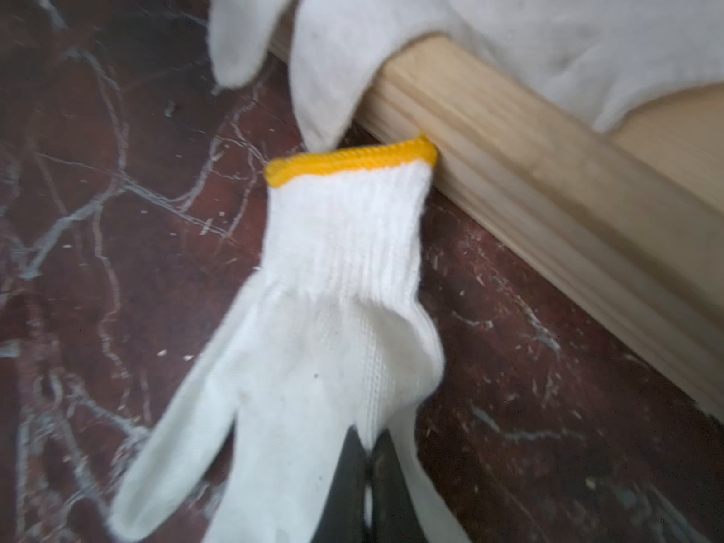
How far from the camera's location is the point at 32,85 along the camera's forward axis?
0.679 ft

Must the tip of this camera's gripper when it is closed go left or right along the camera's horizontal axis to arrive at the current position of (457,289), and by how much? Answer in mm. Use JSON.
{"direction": "right", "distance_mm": 36}

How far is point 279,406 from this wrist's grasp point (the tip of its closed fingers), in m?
0.045

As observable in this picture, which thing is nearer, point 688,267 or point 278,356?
point 688,267

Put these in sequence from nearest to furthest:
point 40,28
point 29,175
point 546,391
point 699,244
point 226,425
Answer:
point 699,244 → point 546,391 → point 226,425 → point 29,175 → point 40,28

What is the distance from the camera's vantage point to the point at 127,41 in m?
0.191

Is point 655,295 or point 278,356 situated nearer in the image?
point 655,295

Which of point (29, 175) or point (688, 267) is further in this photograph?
point (29, 175)

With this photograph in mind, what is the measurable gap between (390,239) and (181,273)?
4.43 inches

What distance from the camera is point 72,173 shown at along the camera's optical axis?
185 millimetres

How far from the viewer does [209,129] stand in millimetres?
164

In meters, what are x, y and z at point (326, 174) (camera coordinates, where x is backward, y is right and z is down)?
(-0.111, -0.013, -0.033)

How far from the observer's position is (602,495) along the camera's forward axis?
101mm

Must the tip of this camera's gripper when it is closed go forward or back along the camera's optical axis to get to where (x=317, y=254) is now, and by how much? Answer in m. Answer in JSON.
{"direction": "forward", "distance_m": 0.022}

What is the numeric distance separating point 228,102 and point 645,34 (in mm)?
180

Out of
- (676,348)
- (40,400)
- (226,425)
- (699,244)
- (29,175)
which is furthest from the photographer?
(29,175)

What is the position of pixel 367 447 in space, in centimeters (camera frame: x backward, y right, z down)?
(-8.5, 0.1, 4.5)

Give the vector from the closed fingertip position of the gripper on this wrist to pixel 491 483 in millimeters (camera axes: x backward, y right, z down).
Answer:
(-13, 44, 21)

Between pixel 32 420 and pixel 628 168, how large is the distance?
268 mm

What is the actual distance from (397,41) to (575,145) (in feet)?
0.167

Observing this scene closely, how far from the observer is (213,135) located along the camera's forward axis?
163 mm

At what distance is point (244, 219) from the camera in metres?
0.150

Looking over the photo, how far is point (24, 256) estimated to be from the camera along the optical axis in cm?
18.4

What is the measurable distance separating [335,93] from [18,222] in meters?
0.223

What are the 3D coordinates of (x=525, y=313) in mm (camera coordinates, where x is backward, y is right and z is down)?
(-114, 61, 15)

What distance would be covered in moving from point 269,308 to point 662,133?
15.9cm

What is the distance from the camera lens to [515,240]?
0.352 feet
